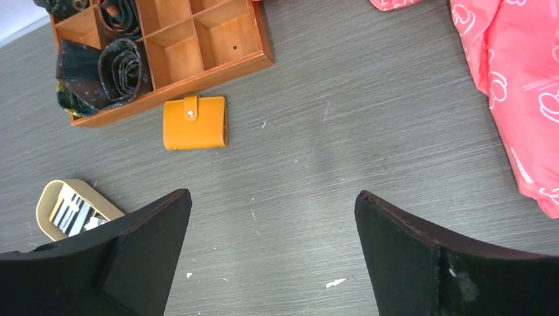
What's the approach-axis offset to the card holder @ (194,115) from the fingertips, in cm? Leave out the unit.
25
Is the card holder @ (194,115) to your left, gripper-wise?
yep
